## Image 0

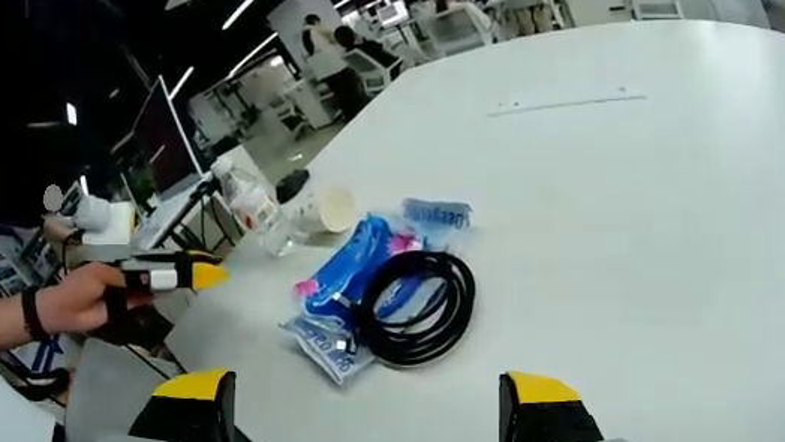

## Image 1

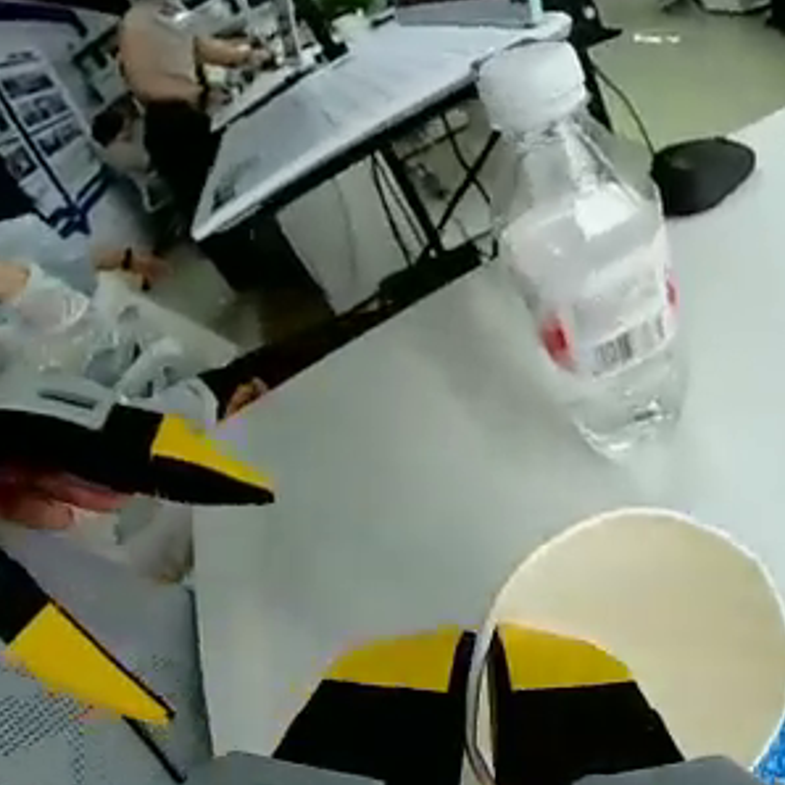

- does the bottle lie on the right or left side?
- right
